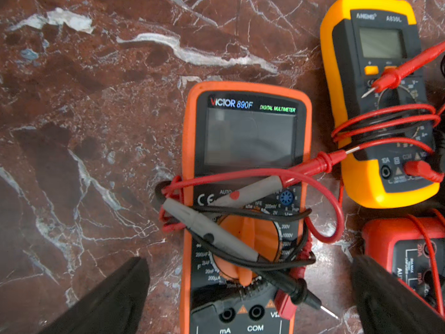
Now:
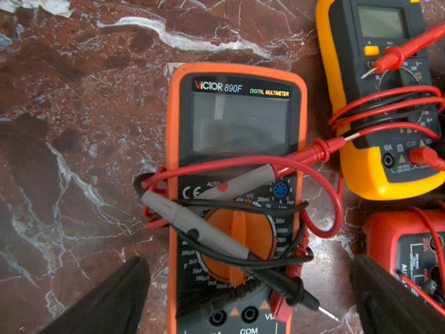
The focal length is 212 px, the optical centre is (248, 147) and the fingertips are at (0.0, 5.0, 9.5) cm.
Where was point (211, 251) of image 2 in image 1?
[224, 253]
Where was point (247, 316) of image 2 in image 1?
[254, 314]
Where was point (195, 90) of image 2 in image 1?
[210, 106]
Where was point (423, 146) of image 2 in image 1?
[418, 159]
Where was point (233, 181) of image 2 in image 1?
[244, 189]
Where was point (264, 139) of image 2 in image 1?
[271, 151]
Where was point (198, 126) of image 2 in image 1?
[212, 139]
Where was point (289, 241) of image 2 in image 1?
[293, 245]
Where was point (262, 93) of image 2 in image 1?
[271, 109]
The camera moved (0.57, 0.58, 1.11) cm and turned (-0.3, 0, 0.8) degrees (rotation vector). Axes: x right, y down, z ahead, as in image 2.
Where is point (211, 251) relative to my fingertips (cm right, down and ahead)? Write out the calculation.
Match in image 1: (224, 253)
Lens distortion: small
Corrected for the turn = (224, 253) rotated by (0.3, 0, -0.8) degrees = (226, 252)
Disparity in x = 226 - 211 = 15 px
Pixels from centre = 226 - 248 = -22 px
Depth = (focal length × move right - pixels from centre × move ahead) / disparity = (212 × 0.57 - (-22) × 1.11) / 15 = (120.84 - (-24.42)) / 15 = 145.26 / 15 = 9.7 cm
Right of the camera ≈ -1.7 cm
Down from the camera ≈ 4.5 cm
From the fingertips = (right, down, depth) - fingertips = (-1.7, 4.5, 9.7) - (0.0, 5.0, 9.5) = (-1.7, -0.5, 0.2) cm
Between the fingers? yes
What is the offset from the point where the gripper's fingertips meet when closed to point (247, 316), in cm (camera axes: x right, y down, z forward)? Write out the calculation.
Match in image 1: (254, 314)
Lens distortion: small
Corrected for the turn = (254, 314) rotated by (0.3, 0, -0.8) degrees = (256, 312)
Disparity in x = 256 - 247 = 9 px, too small to triangulate
Depth by eye ≈ 12.4 cm
Right of the camera ≈ -0.1 cm
Down from the camera ≈ 9.3 cm
From the fingertips = (right, down, depth) - fingertips = (-0.1, 9.3, 12.4) - (0.0, 5.0, 9.5) = (-0.1, 4.3, 2.9) cm
Between the fingers? no
